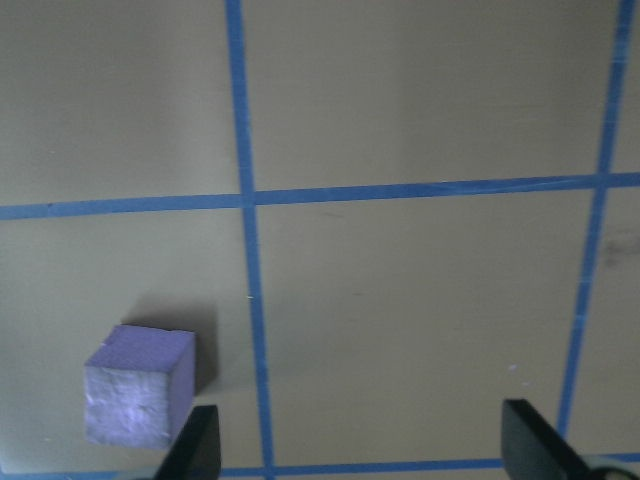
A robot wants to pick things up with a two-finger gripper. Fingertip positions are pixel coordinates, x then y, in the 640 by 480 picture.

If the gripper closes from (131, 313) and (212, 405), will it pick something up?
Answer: No

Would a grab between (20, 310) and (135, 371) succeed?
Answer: No

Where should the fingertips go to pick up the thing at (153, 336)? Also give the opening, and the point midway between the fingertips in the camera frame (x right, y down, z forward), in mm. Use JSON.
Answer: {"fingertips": [[84, 354], [202, 400]], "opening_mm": 89, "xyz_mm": [-129, 100, 332]}

